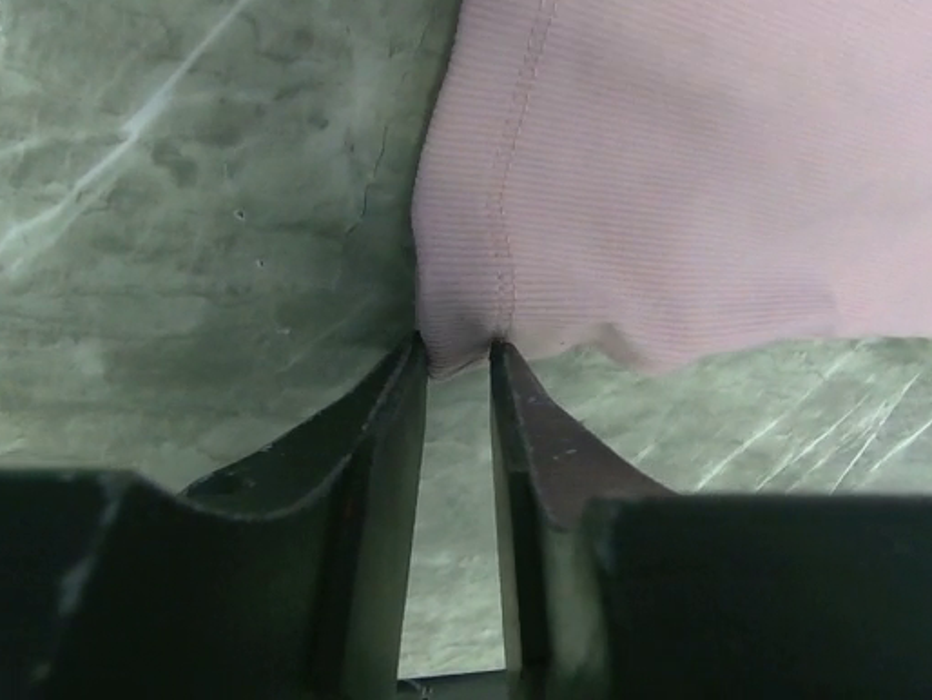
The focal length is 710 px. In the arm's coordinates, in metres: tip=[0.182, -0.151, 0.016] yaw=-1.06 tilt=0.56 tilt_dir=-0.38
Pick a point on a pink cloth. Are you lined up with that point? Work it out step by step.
Pink cloth: pixel (751, 109)
Where the gripper would land: (450, 344)
Offset right in the picture ~ 0.074 m
Offset up in the picture ~ 0.041 m
Picture right, in the arm's axes = (cos(yaw), sin(yaw)) = (cos(-1.06), sin(-1.06)) = (0.489, -0.872)
Picture up, in the arm's axes = (-sin(yaw), cos(yaw)) = (0.872, 0.489)
Move = offset right * picture right + offset up * picture up = 0.074 * (0.489, -0.872) + 0.041 * (0.872, 0.489) = (0.072, -0.044) m
Target = tip + move = (0.182, -0.151) + (0.072, -0.044) = (0.254, -0.195) m
Distance to move = sqrt(0.072**2 + (-0.044)**2) = 0.084 m
Lined up (within 0.02 m)? 0.084 >= 0.02, so no
